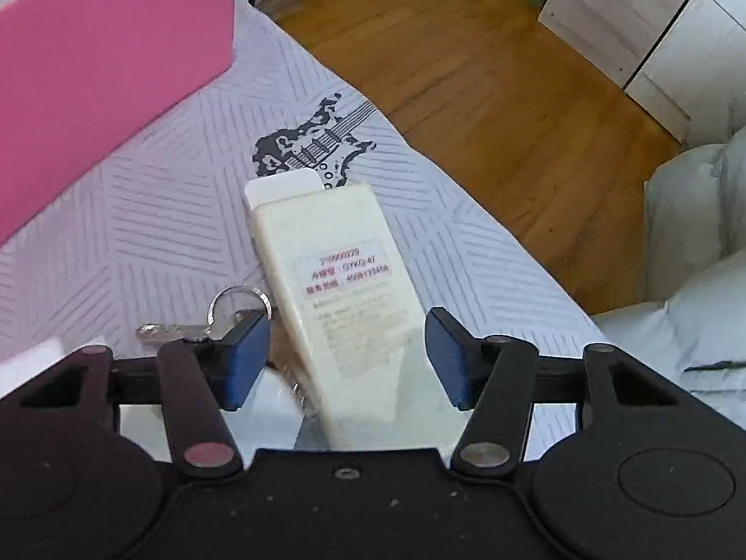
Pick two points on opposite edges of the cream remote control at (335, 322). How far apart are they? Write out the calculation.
Real size ≈ 5.6 cm
Edge pixels: (291, 341), (414, 290)
Apparent size = √((414 − 291)² + (341 − 290)²) = 133 px
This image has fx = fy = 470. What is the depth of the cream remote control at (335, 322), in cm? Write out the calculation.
Distance = focal length × real size / apparent size = 470 × 5.6 / 133 = 19.8 cm
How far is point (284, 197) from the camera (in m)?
0.228
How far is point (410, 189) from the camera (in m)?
0.250
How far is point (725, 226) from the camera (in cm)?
52.2
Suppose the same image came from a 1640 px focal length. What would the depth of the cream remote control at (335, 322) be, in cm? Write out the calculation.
Distance = focal length × real size / apparent size = 1640 × 5.6 / 133 = 69.1 cm
